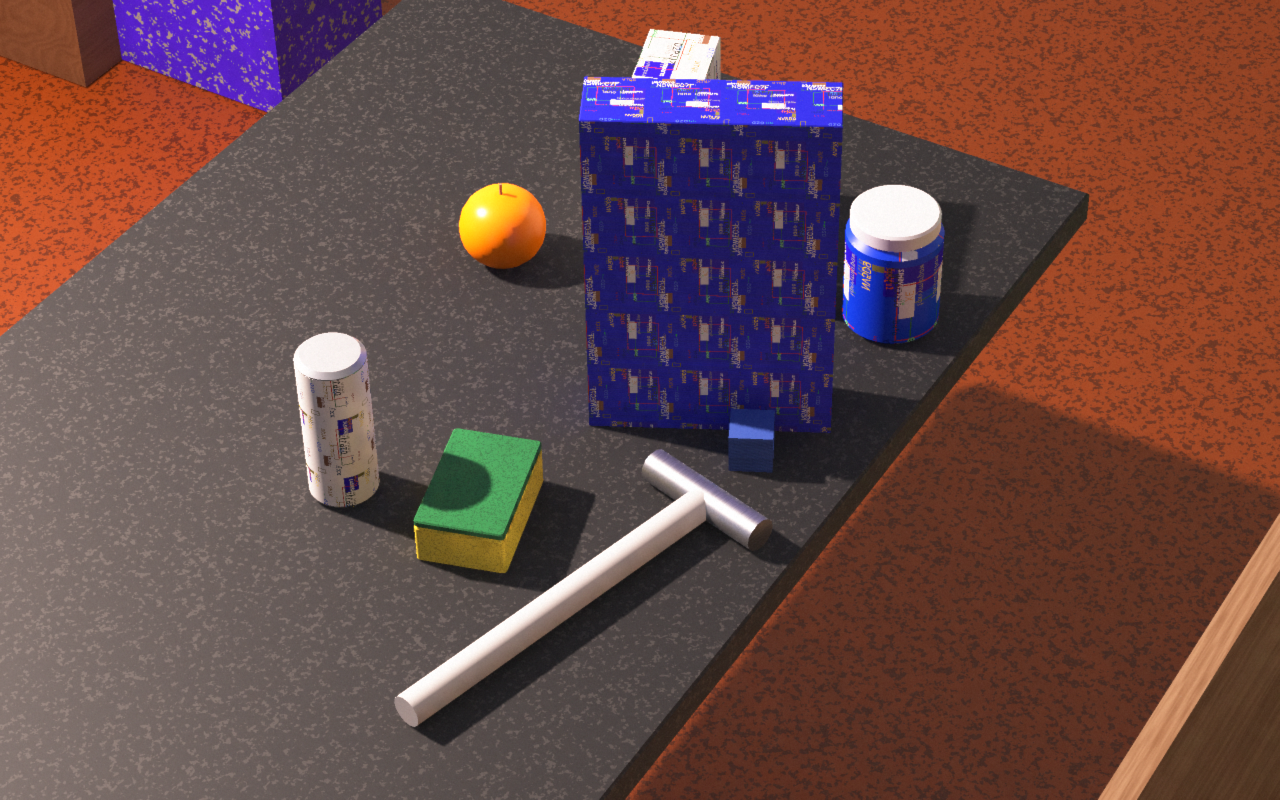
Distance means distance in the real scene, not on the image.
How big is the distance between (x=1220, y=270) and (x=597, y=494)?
1.481 meters

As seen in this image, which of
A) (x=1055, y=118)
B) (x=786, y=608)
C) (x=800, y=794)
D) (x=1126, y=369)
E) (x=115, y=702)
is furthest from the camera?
(x=1055, y=118)

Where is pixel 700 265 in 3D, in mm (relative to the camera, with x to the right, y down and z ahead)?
(45, -99, 2111)

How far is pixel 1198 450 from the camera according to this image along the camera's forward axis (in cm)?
319.3

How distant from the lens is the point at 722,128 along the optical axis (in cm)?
202.9

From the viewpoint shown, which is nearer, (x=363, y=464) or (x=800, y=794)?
(x=363, y=464)

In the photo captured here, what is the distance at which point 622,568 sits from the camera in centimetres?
207.6

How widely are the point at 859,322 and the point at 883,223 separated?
0.092 m

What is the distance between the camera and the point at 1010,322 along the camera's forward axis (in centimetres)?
336.6

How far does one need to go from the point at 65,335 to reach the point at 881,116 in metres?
1.602

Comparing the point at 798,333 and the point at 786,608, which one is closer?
the point at 798,333

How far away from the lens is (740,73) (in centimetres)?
375.9

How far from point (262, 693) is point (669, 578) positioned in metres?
0.307

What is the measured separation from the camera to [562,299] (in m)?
2.340

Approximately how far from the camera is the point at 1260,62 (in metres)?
3.761

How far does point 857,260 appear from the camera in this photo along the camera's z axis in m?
2.246

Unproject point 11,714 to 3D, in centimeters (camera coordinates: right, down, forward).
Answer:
(-43.8, 21.9, 200.2)
